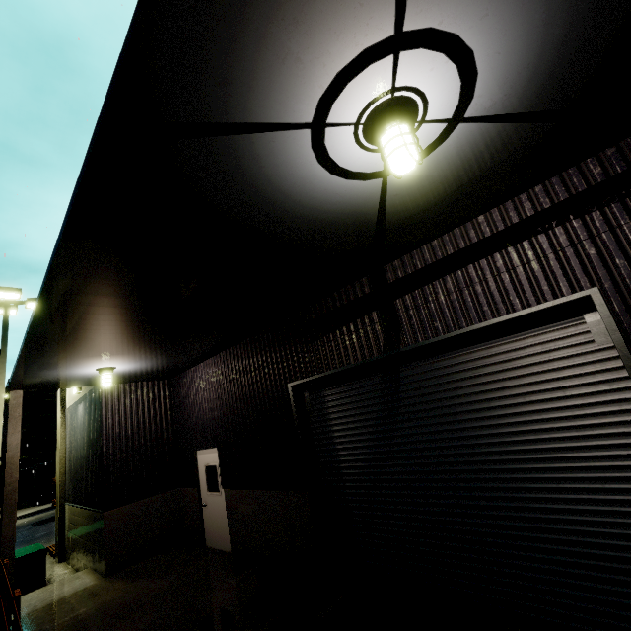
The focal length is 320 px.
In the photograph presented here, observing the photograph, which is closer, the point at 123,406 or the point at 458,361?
the point at 458,361

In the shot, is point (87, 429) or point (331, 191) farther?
point (87, 429)

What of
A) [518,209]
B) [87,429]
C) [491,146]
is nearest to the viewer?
[491,146]

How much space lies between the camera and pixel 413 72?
2.06 m

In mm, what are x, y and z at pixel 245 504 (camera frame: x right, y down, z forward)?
(-1652, 4425, 7395)

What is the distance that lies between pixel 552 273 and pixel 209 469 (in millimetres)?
9091

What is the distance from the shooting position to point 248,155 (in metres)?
2.42

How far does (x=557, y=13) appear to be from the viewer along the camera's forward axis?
1.90 metres

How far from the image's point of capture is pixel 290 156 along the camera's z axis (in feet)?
8.26

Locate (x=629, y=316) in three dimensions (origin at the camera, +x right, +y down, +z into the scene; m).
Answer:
(3.12, 0.01, 3.14)

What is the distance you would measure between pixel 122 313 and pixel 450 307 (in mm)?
4761

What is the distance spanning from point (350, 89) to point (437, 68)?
582 millimetres

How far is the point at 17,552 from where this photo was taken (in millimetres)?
9492

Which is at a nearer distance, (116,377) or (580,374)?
(580,374)

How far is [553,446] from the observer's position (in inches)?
146

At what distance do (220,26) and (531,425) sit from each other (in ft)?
15.7

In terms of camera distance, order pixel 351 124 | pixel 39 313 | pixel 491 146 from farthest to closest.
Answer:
1. pixel 39 313
2. pixel 491 146
3. pixel 351 124

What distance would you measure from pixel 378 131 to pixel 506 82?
977 millimetres

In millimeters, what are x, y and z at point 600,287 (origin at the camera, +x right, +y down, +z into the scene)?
(2983, -294, 3297)

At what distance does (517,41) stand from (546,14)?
0.17 meters

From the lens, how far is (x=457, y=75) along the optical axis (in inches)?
84.7

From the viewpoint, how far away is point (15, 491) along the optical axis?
23.7ft

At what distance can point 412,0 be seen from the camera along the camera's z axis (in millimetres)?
1677
